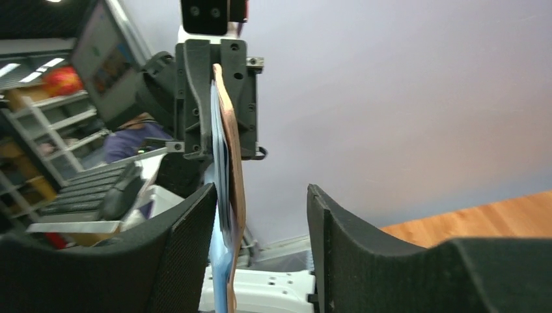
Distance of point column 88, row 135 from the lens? 4.087 m
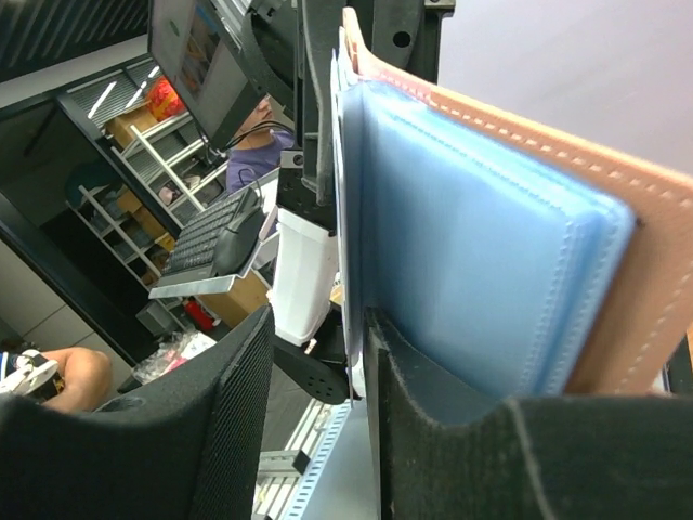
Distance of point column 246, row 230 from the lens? 0.565 m
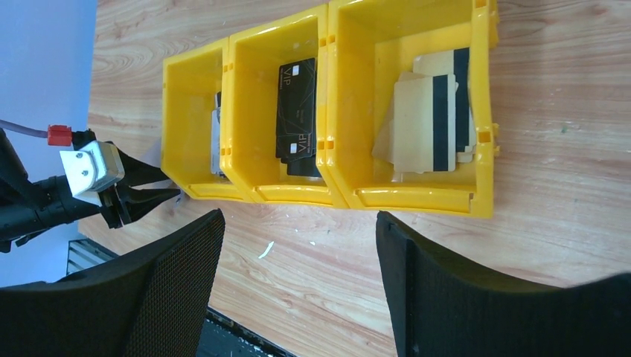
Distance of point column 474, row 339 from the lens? 0.060 m
